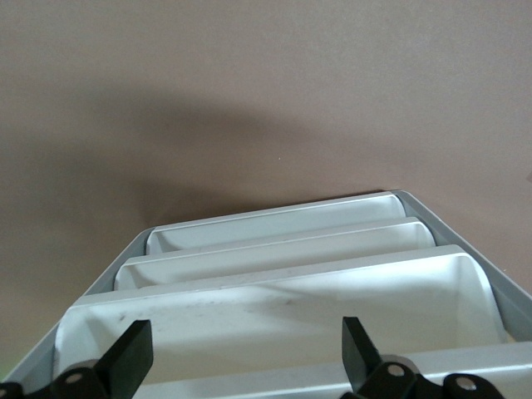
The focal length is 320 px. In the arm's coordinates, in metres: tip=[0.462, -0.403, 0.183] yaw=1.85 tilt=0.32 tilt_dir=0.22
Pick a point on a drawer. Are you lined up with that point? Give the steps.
Drawer: pixel (274, 312)
Going straight down, the gripper lands at: (253, 275)
Error right in the image ~ 0.013 m
Error up in the image ~ -0.026 m
Image right, in the arm's axes = (cos(yaw), sin(yaw)) = (cos(1.85), sin(1.85)) = (-0.276, 0.961)
Image up, in the arm's axes = (-sin(yaw), cos(yaw)) = (-0.961, -0.276)
Move = error right * image right + error up * image up = 0.013 * (-0.276, 0.961) + (-0.026) * (-0.961, -0.276) = (0.021, 0.020) m
New position = tip + move = (0.462, -0.403) + (0.021, 0.020) = (0.483, -0.383) m
Distance to move = sqrt(0.021**2 + 0.020**2) = 0.029 m
Lined up (within 0.02 m)? 0.029 >= 0.02, so no
